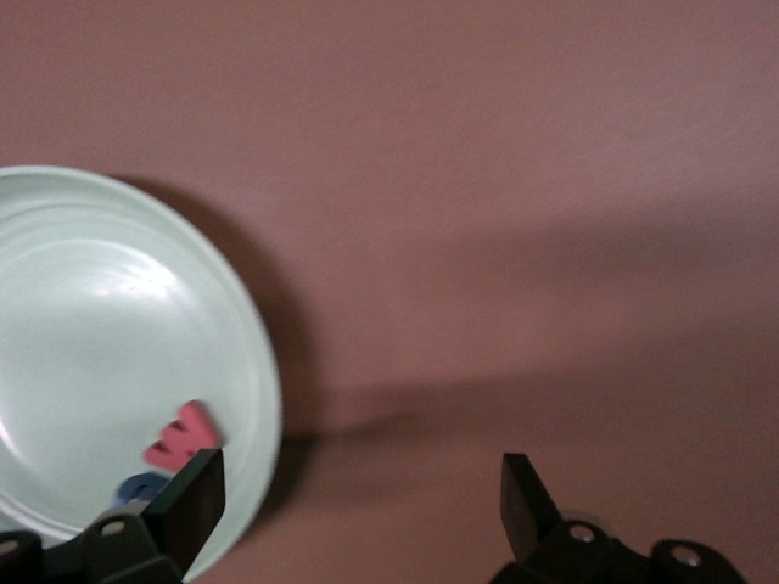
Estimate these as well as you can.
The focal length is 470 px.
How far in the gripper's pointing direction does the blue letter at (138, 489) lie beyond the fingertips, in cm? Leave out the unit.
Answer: 5.8
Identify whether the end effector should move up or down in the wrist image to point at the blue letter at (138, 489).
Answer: down
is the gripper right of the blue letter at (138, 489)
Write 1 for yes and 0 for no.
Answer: 1
